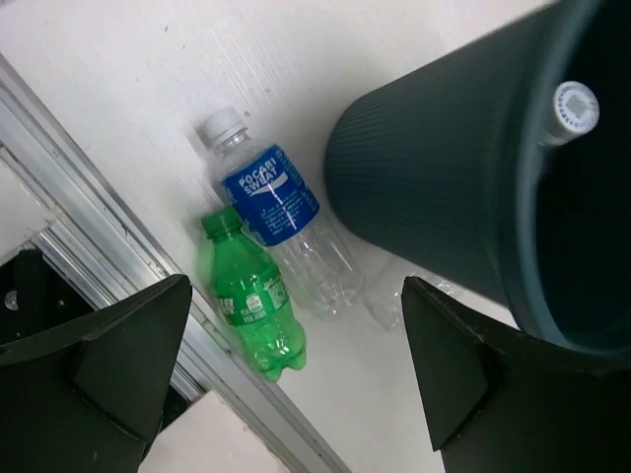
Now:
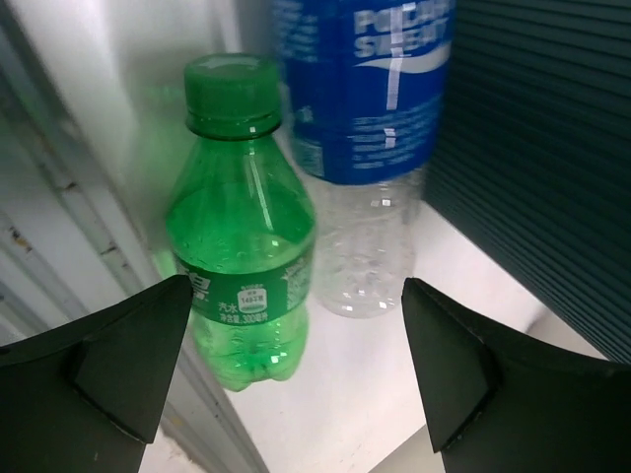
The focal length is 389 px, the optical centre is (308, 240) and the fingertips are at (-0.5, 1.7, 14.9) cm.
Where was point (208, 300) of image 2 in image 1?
[235, 312]
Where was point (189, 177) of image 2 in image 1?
[214, 259]
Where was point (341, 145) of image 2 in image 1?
[263, 227]
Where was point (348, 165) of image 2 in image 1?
[270, 234]
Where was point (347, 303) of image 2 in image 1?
[330, 308]
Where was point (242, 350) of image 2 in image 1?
[267, 342]
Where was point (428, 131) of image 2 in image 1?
[298, 207]
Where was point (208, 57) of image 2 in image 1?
[209, 213]
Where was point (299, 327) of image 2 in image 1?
[293, 325]
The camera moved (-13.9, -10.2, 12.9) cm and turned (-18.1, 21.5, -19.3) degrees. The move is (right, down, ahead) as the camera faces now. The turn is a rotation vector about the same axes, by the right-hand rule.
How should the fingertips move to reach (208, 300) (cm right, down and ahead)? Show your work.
Same point in image 1: (235, 312)
Lens distortion: small
With the camera's turn undone = (235, 312) rotated by (18.1, -21.5, 19.3) degrees = (63, 129)
Disparity in y = 129 - 300 = -171 px
Pixels from centre = 129 - 240 = -111 px
Depth = (focal length * move down - pixels from centre * move ahead) / disparity = (389 * (-10.2) - (-111) * 12.9) / (-171) = (-3967.8 - (-1431.9)) / (-171) = -2535.9 / (-171) = 14.8 cm
Right of the camera = (x - centre x) * depth / focal length = (208 - 308) * 14.8 / 389 = -3.8 cm
Down from the camera = (y - centre y) * depth / focal length = (300 - 240) * 14.8 / 389 = 2.3 cm
From the fingertips = (right, down, depth) - fingertips = (-3.8, 2.3, 14.8) - (-0.5, 1.7, 14.9) = (-3.3, 0.6, -0.1) cm
If I closed now, would that point be between the fingertips? maybe
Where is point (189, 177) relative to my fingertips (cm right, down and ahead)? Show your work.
Same point in image 1: (214, 259)
Lens distortion: small
With the camera's turn undone = (214, 259) rotated by (18.1, -21.5, 19.3) degrees = (48, 56)
Disparity in x = 48 - 189 = -141 px
Pixels from centre = 48 - 308 = -260 px
Depth = (focal length * move right - pixels from centre * move ahead) / disparity = (389 * (-13.9) - (-260) * 12.9) / (-141) = (-5407.1 - (-3354)) / (-141) = -2053.1 / (-141) = 14.6 cm
Right of the camera = (x - centre x) * depth / focal length = (189 - 308) * 14.6 / 389 = -4.5 cm
Down from the camera = (y - centre y) * depth / focal length = (177 - 240) * 14.6 / 389 = -2.4 cm
From the fingertips = (right, down, depth) - fingertips = (-4.5, -2.4, 14.6) - (-0.5, 1.7, 14.9) = (-4.0, -4.1, -0.3) cm
If I closed now, would that point be between the fingertips? no
